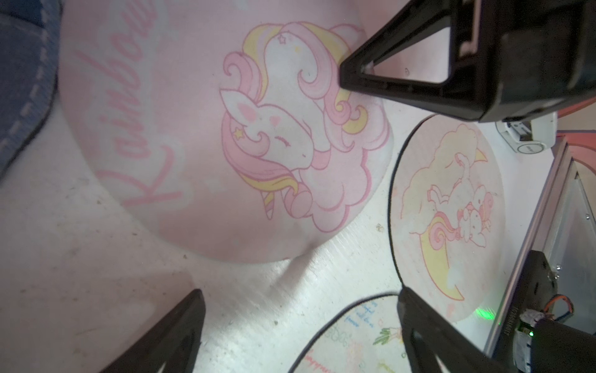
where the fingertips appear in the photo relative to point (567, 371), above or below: above
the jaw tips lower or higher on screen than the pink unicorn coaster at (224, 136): lower
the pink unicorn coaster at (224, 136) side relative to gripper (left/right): left
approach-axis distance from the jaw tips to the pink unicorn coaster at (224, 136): 4.7 centimetres
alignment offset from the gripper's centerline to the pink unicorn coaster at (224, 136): 3.9 centimetres left / 5.9 centimetres up
